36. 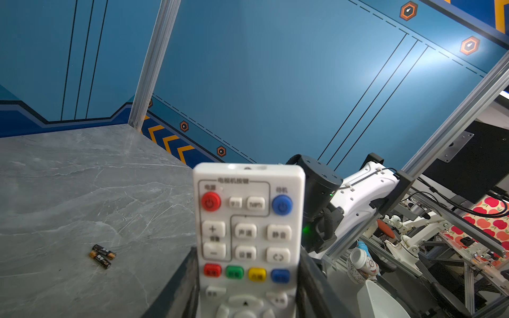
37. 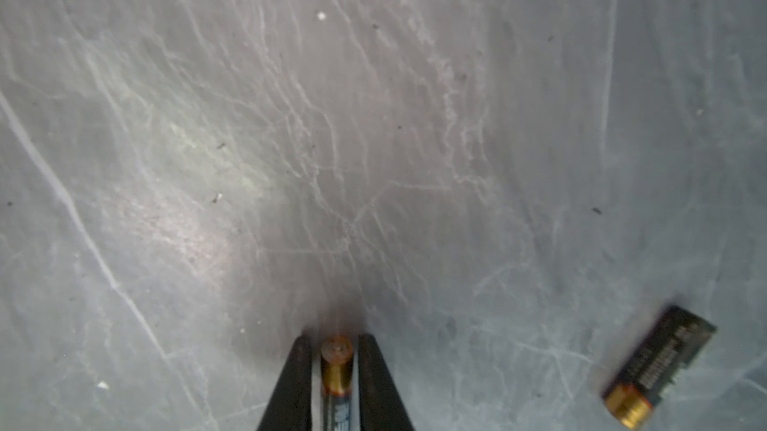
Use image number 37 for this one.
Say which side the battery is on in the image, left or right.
right

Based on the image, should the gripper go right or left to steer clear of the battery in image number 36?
right

